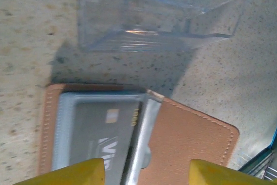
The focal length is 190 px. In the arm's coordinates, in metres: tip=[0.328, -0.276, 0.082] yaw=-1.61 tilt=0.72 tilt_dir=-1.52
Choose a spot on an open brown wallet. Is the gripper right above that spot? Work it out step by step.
Open brown wallet: pixel (183, 148)
Spot straight below the gripper: (85, 116)
Offset right in the image ≈ 0.057 m
Offset up in the image ≈ -0.029 m
Image right, in the arm's axes = (cos(yaw), sin(yaw)) = (cos(-1.61), sin(-1.61)) = (-0.039, -0.999)
Image up, in the arm's axes = (-sin(yaw), cos(yaw)) = (0.999, -0.039)
Move = offset right × image right + offset up × image up = 0.057 × (-0.039, -0.999) + (-0.029) × (0.999, -0.039) = (-0.031, -0.056) m
Target = tip + move = (0.328, -0.276) + (-0.031, -0.056) = (0.297, -0.332) m
Length of the move = √((-0.031)² + (-0.056)²) = 0.064 m
Lined up (within 0.02 m)? 0.064 ≥ 0.02, so no
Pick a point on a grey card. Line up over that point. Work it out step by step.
Grey card: pixel (102, 133)
Spot straight below the gripper: (85, 116)
Offset right in the image ≈ 0.012 m
Offset up in the image ≈ -0.020 m
Image right, in the arm's axes = (cos(yaw), sin(yaw)) = (cos(-1.61), sin(-1.61)) = (-0.039, -0.999)
Image up, in the arm's axes = (-sin(yaw), cos(yaw)) = (0.999, -0.039)
Move = offset right × image right + offset up × image up = 0.012 × (-0.039, -0.999) + (-0.020) × (0.999, -0.039) = (-0.020, -0.011) m
Target = tip + move = (0.328, -0.276) + (-0.020, -0.011) = (0.308, -0.287) m
Length of the move = √((-0.020)² + (-0.011)²) = 0.023 m
Lined up before moving (within 0.02 m)? 0.023 ≥ 0.02, so no
